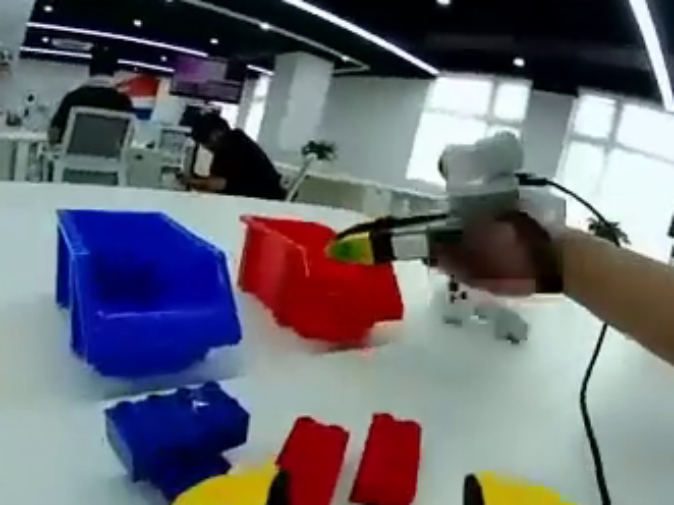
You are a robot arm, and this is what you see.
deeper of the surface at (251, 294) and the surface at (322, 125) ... the surface at (322, 125)
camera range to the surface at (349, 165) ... 590 cm
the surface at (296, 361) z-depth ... 34 cm
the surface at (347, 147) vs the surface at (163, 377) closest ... the surface at (163, 377)
